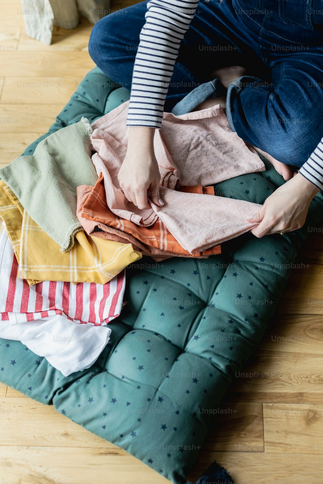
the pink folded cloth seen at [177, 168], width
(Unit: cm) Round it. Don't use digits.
Twenty-six centimetres.
